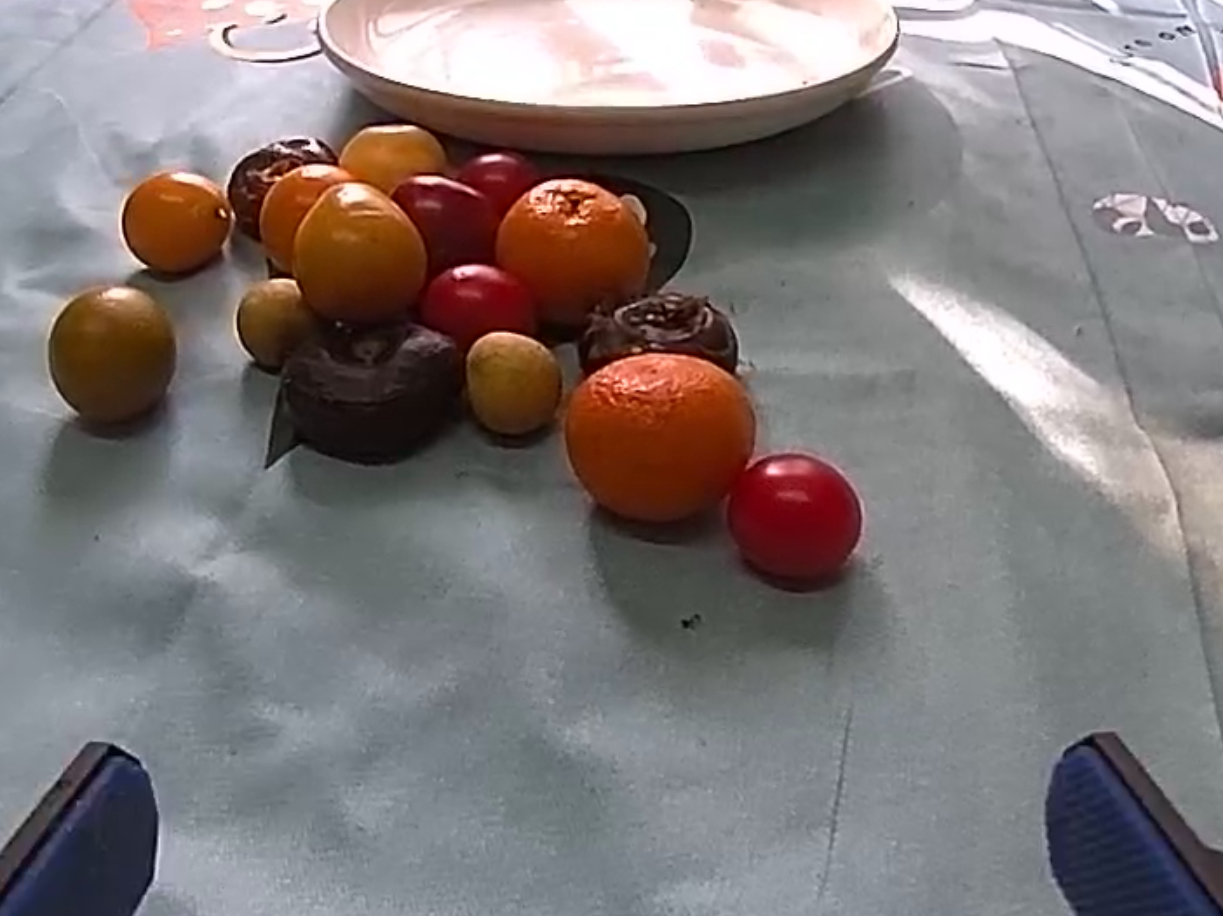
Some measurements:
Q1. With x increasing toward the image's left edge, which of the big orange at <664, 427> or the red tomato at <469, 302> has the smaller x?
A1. the big orange

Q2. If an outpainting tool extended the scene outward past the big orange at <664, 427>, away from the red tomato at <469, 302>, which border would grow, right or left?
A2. right

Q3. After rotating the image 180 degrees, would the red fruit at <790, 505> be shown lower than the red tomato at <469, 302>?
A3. no

